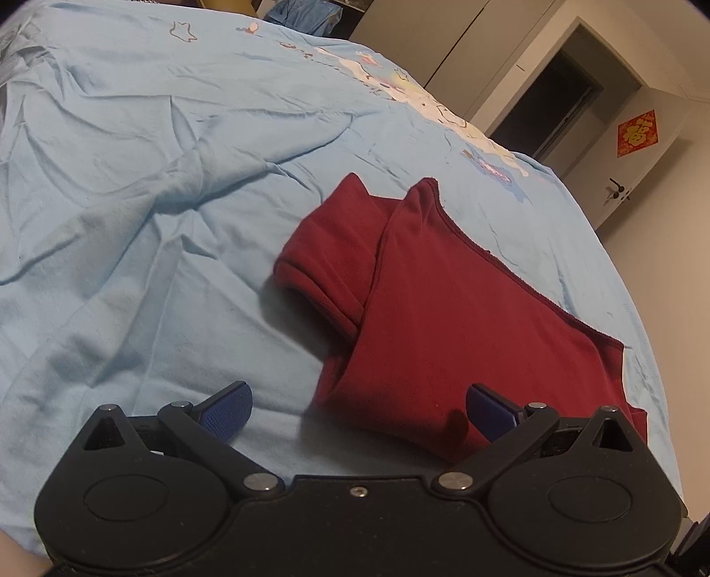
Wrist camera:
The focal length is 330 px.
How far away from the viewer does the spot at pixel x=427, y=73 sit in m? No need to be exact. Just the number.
2.21
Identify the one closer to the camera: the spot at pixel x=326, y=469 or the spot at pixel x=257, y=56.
spot at pixel x=326, y=469
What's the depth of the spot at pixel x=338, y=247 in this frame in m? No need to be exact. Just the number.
0.20
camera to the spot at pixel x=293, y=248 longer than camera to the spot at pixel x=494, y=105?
nope
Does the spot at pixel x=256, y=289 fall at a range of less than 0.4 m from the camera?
yep
